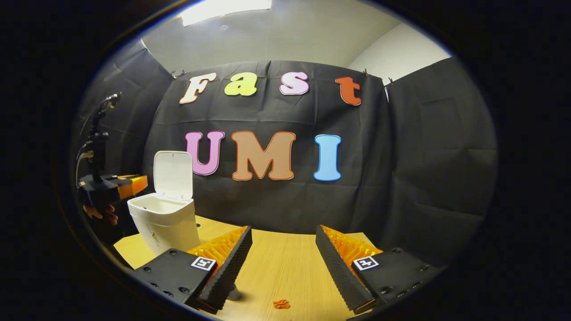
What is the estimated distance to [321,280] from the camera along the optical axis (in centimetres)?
35.3

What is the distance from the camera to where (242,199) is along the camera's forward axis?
0.84 meters

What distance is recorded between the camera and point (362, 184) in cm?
76.0

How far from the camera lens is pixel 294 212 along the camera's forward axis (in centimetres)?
81.1

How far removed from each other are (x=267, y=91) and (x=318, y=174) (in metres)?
0.68

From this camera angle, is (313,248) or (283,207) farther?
(283,207)

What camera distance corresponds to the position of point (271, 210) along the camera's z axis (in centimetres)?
82.5

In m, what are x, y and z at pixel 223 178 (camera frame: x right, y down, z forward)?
(-0.345, 0.024, 0.844)

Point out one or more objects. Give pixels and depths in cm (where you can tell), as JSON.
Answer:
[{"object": "small orange scrap", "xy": [281, 304]}, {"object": "dark stand", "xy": [96, 142]}, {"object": "bin", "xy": [167, 227]}, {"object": "wooden tabletop", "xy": [285, 263], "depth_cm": 47.4}]

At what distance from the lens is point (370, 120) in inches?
28.76

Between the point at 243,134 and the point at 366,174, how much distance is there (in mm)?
763

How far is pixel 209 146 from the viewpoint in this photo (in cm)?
83.4

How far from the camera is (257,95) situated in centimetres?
80.7

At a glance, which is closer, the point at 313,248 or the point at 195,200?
the point at 313,248

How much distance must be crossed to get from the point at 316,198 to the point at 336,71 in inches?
40.31

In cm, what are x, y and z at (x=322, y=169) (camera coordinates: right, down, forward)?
(23.1, -3.1, 78.5)

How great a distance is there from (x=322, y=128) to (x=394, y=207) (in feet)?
2.37
